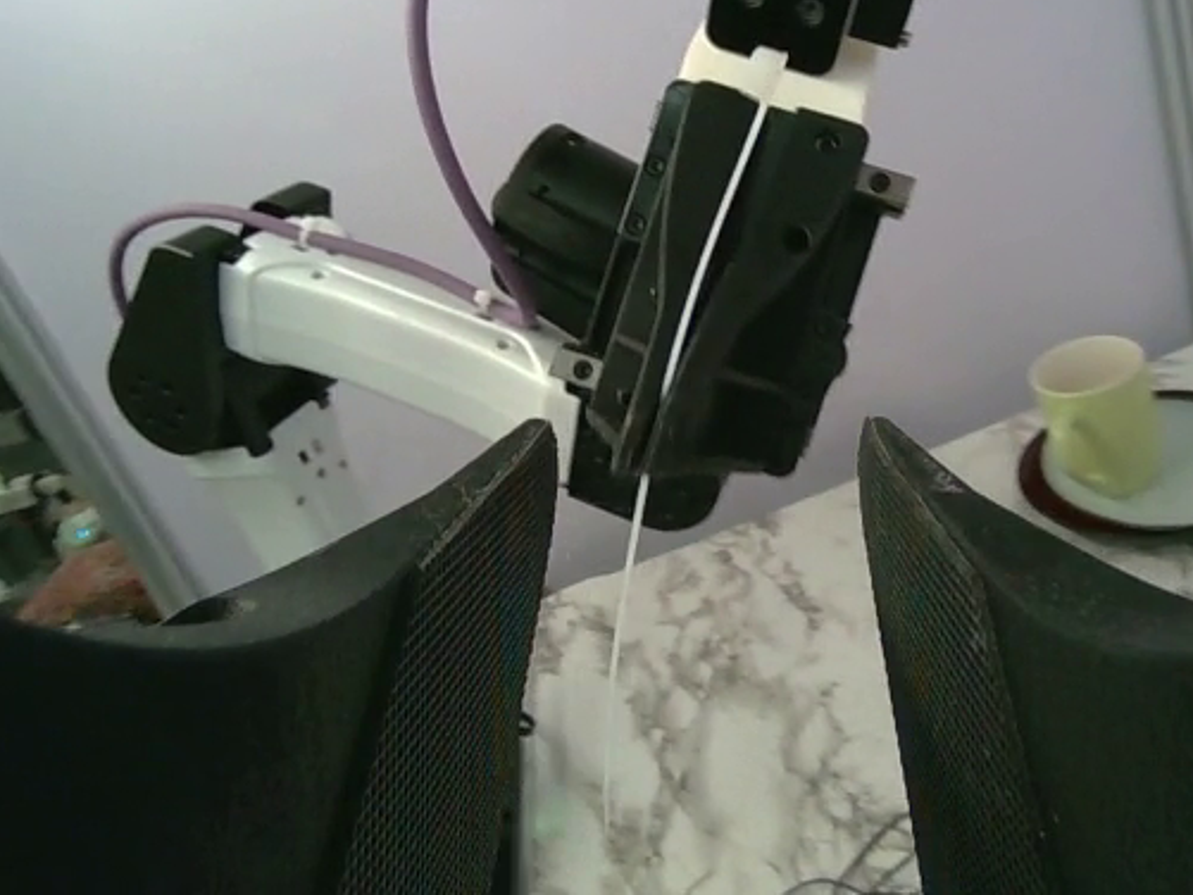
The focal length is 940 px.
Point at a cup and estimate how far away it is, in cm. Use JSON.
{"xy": [1091, 384], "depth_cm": 71.7}
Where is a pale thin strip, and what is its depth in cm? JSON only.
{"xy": [770, 63], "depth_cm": 27.4}
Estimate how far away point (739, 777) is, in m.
0.604
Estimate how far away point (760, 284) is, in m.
0.239
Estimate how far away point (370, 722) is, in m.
0.072
